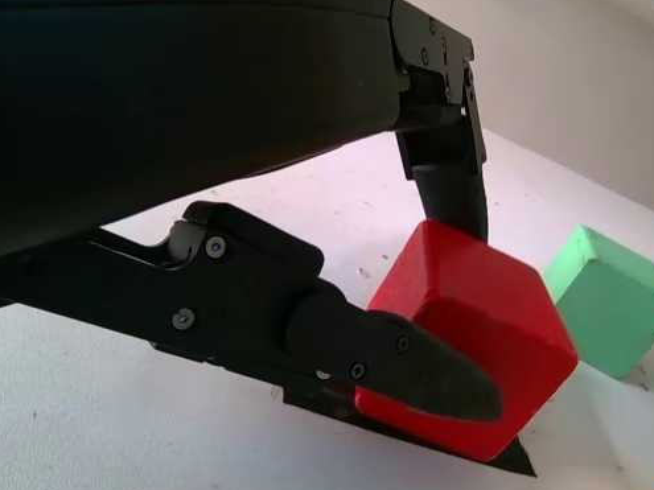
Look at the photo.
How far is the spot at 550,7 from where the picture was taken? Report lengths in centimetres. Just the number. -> 37.4
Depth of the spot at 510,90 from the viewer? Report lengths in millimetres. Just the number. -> 411
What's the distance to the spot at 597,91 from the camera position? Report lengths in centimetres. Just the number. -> 40.7
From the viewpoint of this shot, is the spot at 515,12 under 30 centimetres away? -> Nope
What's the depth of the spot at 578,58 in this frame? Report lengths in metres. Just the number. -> 0.394
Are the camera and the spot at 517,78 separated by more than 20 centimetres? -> Yep
